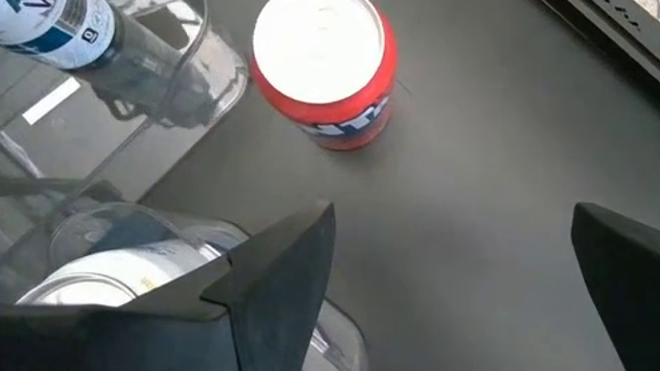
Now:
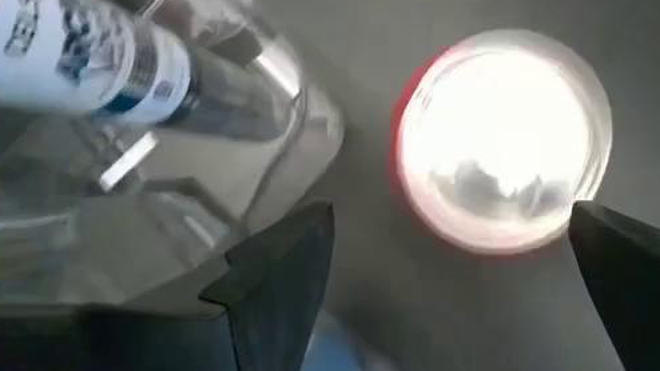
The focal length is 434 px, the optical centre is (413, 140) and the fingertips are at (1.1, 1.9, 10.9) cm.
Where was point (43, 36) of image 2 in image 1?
out of view
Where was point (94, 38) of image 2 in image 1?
out of view
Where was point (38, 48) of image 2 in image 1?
out of view
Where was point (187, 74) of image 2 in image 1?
[112, 27]
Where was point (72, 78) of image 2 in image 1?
[13, 6]
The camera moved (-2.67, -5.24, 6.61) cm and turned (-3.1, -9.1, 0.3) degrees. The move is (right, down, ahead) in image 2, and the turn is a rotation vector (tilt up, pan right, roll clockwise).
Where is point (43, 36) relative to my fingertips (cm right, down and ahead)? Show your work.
Match in image 1: out of view, so can't triangulate
Estimated depth ≈ 15.1 cm
Right of the camera ≈ -13.1 cm
Down from the camera ≈ -3.7 cm
From the fingertips = (right, down, depth) - fingertips = (-13.1, -3.7, 15.1) - (1.1, 1.9, 10.9) = (-14.2, -5.6, 4.2) cm
Between the fingers? no
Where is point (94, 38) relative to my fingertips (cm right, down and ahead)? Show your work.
Match in image 1: out of view, so can't triangulate
Estimated depth ≈ 17.1 cm
Right of the camera ≈ -12.8 cm
Down from the camera ≈ -4.1 cm
From the fingertips = (right, down, depth) - fingertips = (-12.8, -4.1, 17.1) - (1.1, 1.9, 10.9) = (-13.9, -6.0, 6.2) cm
Between the fingers? no
